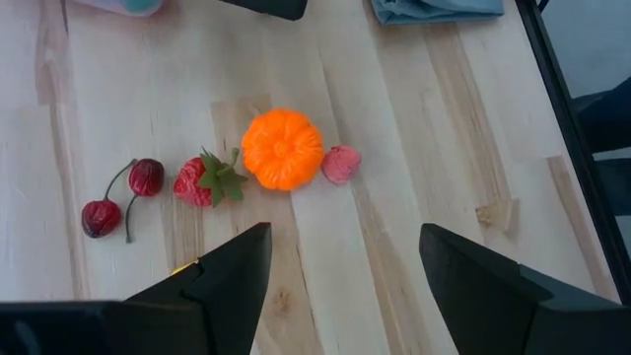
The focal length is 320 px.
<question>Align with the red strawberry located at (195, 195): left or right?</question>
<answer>I'd say left.</answer>
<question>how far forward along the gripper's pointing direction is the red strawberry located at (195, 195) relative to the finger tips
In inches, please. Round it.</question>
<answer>The red strawberry located at (195, 195): 3 inches.</answer>
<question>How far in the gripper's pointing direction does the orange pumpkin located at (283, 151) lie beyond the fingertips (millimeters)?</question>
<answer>91 millimeters or so.</answer>
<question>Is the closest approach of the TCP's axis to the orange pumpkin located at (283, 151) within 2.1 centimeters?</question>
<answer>No.</answer>
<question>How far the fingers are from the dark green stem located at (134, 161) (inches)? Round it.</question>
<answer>Roughly 7 inches.</answer>
